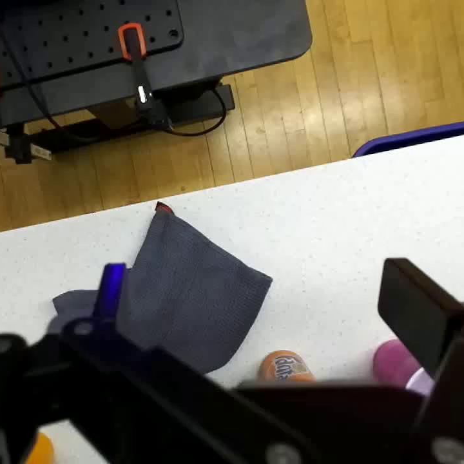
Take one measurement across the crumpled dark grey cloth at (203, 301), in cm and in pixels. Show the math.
Actual size ≈ 15.4 cm
Endpoints: (132, 268), (252, 324)
Size in pixels = √((252 − 132)² + (324 − 268)²) = 132 px
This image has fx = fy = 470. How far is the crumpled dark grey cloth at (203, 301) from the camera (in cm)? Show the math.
Depth = focal length × actual size ÷ size in pixels = 470 × 15.4 ÷ 132 = 54.8 cm
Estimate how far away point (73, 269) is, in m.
0.585
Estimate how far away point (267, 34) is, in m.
0.543
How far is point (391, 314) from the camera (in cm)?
15.4
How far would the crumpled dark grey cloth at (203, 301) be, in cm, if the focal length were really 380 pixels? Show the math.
Depth = focal length × actual size ÷ size in pixels = 380 × 15.4 ÷ 132 = 44.3 cm
